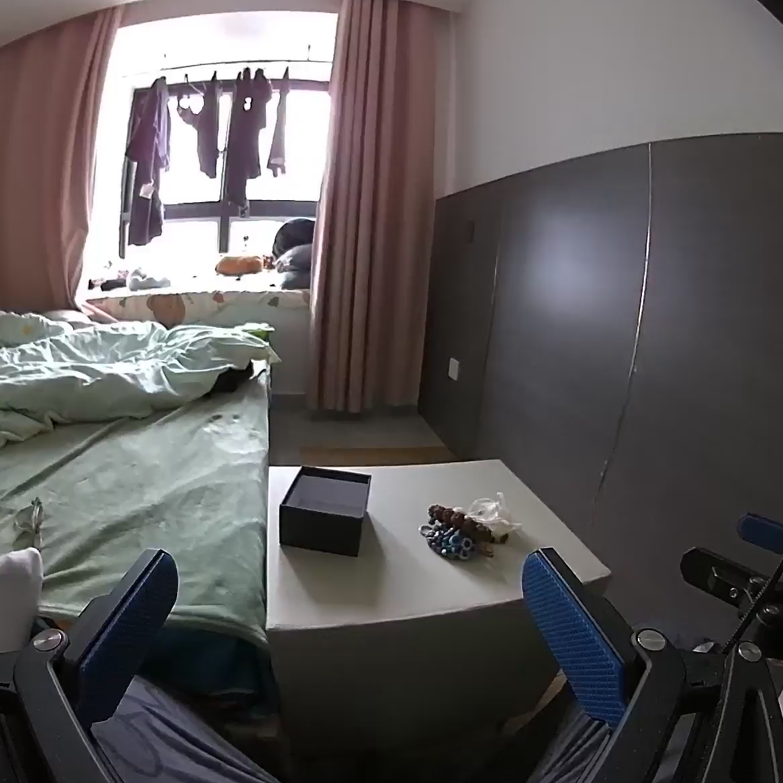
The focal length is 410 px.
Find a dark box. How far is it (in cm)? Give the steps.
Position in the image: (324, 510)
Endpoints: (280, 503), (364, 516)
Apparent size = √((364 - 280)² + (516 - 503)²) = 85 px
Physical size ≈ 10.8 cm
Distance from the camera = focal length · physical size / apparent size = 410 · 10.8 / 85 = 52.1 cm
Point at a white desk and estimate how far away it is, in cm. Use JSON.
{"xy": [377, 587], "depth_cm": 44.4}
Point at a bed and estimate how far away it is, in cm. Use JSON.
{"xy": [89, 479], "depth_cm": 59.5}
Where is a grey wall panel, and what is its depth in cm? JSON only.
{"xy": [679, 332], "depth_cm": 61.4}
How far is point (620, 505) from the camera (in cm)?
80.2
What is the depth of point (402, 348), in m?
2.044
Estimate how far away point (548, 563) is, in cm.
10.2
